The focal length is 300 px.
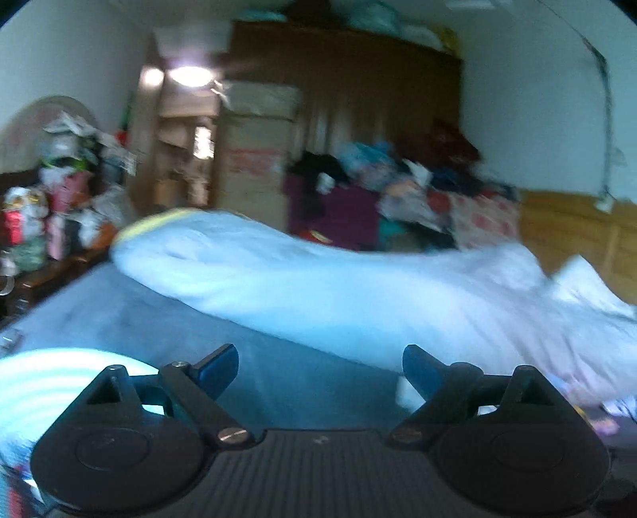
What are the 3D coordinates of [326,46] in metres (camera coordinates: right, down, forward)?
(0.010, -1.832, 1.846)

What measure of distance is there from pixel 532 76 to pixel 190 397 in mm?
2180

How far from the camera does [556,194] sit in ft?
3.79

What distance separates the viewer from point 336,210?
180.5 centimetres

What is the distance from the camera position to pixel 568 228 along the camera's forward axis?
3.506 feet

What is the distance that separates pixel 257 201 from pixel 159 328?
1307 mm

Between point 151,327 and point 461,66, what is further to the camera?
point 461,66

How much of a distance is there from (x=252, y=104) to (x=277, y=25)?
93.3 centimetres

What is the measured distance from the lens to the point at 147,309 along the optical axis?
674 mm

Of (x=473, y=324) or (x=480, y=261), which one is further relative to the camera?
(x=480, y=261)

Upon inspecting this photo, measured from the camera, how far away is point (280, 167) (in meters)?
1.78

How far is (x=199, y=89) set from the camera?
254.1cm

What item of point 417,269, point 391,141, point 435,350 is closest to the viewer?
point 435,350

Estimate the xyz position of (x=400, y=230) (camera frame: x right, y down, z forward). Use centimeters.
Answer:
(49.2, -30.8, 190.6)

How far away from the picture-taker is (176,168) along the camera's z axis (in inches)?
108.80

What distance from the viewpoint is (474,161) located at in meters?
1.76

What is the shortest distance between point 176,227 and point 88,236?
101.9cm

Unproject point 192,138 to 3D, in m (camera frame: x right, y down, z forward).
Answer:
(-1.395, -1.462, 2.679)

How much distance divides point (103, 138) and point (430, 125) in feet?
8.48

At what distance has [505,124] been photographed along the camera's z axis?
1.54 metres

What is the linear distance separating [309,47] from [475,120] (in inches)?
55.89

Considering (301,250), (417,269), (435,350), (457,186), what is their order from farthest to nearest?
(457,186)
(301,250)
(417,269)
(435,350)

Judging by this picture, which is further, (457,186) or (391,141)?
(391,141)
